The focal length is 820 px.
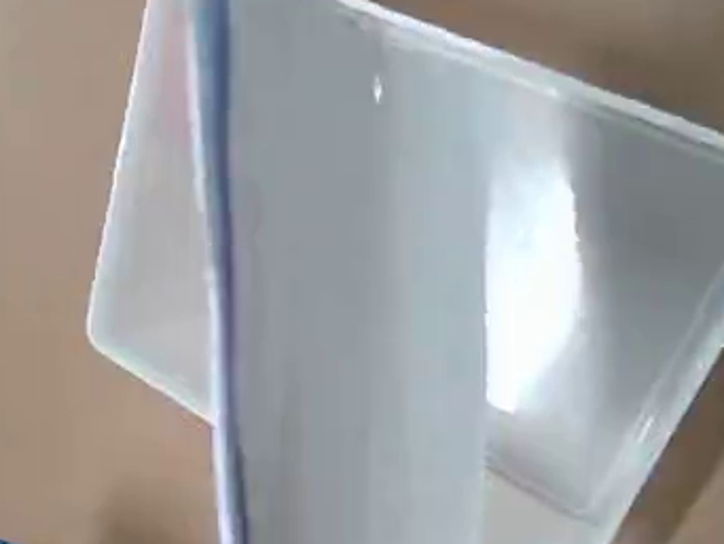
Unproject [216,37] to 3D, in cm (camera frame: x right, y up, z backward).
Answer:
(-1.6, 2.5, -9.3)

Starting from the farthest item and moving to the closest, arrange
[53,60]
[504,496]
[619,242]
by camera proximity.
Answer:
[53,60] > [504,496] > [619,242]

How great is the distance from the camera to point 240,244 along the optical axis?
9.5 cm

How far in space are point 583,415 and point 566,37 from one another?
0.202 meters

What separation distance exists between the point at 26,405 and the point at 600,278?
0.502 m

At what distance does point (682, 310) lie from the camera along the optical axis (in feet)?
1.393

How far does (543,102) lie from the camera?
44.3 centimetres

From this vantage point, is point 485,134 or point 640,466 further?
point 485,134

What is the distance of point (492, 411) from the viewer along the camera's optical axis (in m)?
0.484

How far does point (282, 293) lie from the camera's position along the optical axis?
115mm

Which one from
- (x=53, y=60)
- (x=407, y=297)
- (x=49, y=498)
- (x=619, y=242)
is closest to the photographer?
(x=407, y=297)

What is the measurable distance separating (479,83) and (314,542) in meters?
0.358

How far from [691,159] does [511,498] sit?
0.211 meters

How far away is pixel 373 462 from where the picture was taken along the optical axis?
0.196 meters

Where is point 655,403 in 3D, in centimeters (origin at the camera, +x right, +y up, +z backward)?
(15.7, -7.1, -43.5)

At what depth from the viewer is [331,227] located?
0.487 ft

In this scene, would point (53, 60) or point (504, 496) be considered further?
point (53, 60)

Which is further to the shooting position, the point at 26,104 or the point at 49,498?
the point at 49,498

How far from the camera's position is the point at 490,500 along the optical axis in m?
0.467

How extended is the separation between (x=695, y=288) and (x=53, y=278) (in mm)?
475

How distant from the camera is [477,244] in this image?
1.547ft

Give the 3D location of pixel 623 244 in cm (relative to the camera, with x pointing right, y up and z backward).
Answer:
(13.6, 1.3, -43.4)

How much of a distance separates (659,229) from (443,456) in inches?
7.92
